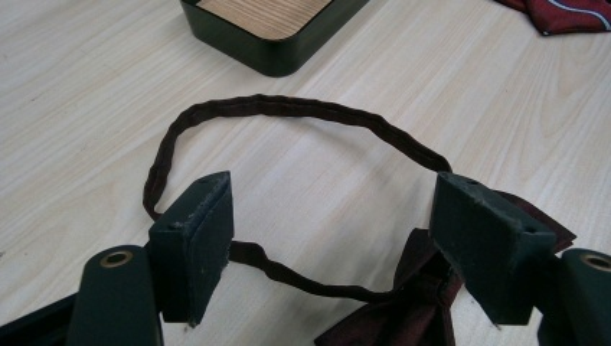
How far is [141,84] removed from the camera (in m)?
0.209

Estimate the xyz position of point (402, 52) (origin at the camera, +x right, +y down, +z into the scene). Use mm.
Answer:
(71, -88, 227)

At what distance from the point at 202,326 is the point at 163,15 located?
0.228m

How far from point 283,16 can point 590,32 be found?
0.775 feet

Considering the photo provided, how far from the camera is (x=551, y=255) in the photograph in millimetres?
66

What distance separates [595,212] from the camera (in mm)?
170

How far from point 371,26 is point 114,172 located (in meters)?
0.205

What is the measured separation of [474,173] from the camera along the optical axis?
181 millimetres

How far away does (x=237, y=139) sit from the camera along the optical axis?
189 mm

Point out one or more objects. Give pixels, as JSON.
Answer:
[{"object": "dark brown bow tie", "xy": [424, 303]}]

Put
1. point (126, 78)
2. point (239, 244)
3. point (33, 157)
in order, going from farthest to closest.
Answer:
point (126, 78)
point (33, 157)
point (239, 244)

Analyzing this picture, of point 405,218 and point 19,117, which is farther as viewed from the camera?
point 19,117

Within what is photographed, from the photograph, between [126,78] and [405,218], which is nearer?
[405,218]

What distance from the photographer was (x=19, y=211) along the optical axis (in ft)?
0.544

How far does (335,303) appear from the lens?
147 mm

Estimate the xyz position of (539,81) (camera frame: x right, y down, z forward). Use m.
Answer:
(0.163, -0.064, 0.216)

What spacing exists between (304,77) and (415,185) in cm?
10.3

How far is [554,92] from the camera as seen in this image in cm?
21.1
